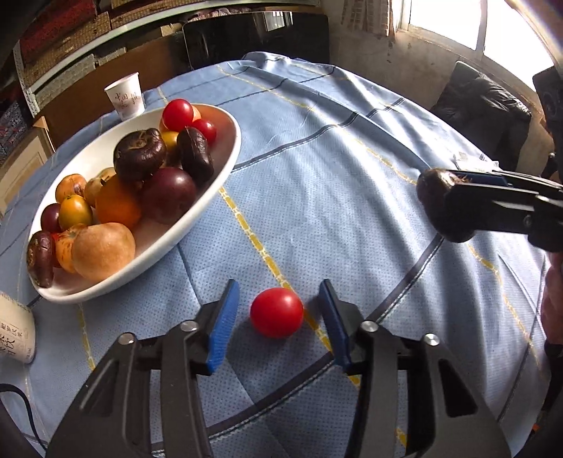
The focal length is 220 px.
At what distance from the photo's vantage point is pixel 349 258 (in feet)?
0.458

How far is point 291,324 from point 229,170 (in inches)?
3.92

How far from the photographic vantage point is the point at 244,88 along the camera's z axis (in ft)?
1.062

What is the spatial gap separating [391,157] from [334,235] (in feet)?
0.412

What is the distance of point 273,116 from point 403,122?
0.186 metres

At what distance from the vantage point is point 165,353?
0.190 feet

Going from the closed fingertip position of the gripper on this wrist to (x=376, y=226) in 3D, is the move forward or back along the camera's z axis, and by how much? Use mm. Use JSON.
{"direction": "forward", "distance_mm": 21}

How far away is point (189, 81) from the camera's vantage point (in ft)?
1.237

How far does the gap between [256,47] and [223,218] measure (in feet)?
4.193

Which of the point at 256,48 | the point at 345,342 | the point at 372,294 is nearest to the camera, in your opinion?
the point at 345,342

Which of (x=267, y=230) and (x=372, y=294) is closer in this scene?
(x=372, y=294)

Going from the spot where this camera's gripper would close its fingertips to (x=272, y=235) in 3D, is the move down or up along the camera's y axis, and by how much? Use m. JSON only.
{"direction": "up", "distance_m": 0.033}

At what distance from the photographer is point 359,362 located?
6.2 centimetres

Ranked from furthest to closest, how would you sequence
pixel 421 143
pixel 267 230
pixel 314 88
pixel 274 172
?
pixel 314 88 > pixel 421 143 > pixel 274 172 > pixel 267 230

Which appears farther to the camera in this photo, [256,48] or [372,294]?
[256,48]

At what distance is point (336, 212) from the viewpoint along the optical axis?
160 mm

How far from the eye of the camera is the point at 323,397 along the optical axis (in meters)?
0.090

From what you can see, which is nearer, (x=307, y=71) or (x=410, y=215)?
(x=410, y=215)

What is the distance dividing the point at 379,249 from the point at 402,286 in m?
0.032

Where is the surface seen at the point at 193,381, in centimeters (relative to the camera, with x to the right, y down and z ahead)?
(-2.6, 4.5, 5.1)

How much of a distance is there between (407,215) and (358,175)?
2.24 inches

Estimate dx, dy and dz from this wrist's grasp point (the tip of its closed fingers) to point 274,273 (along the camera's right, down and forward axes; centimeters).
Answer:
(-0.2, -0.9, 0.4)

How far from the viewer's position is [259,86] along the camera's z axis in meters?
0.325

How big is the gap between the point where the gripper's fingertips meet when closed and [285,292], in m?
0.024

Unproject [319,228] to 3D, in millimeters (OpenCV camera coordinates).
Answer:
(29, -3, 153)

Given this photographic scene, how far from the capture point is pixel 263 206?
164 mm

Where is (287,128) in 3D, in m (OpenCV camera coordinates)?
(0.010, -0.120, 0.231)
